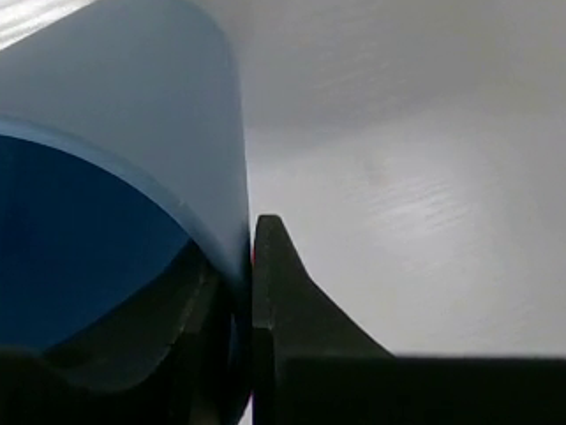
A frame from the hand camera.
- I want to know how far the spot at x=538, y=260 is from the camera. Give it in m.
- Around 0.297 metres.
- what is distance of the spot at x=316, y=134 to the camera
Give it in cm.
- Around 26.5 centimetres.
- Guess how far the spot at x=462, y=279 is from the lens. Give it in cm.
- Around 29.8 centimetres.
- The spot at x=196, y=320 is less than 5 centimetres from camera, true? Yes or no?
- No.
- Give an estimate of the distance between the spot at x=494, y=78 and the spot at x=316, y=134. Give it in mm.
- Around 71 millimetres.
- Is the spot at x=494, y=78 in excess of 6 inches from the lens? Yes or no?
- Yes.
